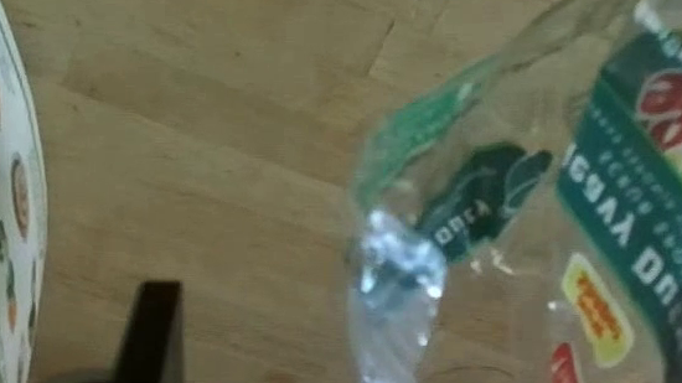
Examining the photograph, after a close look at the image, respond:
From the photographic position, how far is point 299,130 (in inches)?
14.00

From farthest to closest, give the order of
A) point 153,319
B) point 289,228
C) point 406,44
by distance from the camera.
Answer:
1. point 289,228
2. point 406,44
3. point 153,319

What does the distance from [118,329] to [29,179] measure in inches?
4.58

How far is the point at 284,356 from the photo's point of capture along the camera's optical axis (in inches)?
16.15

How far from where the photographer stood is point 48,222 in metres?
0.363

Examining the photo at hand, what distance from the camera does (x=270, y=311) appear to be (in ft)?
1.302

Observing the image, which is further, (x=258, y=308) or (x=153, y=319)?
(x=258, y=308)

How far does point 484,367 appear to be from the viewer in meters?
0.424

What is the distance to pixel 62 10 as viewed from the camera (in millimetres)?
321

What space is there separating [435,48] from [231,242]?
11.4cm

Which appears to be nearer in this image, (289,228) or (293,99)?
(293,99)

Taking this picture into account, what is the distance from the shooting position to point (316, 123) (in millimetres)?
355

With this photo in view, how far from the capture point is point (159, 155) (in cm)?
35.4

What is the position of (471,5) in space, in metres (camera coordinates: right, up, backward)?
(0.047, 0.067, -0.339)

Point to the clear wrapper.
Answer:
[630,186]

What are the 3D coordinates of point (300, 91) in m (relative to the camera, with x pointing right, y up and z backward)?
(-0.016, 0.038, -0.347)

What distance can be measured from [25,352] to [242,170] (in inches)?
4.53

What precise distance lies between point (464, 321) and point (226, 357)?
108mm
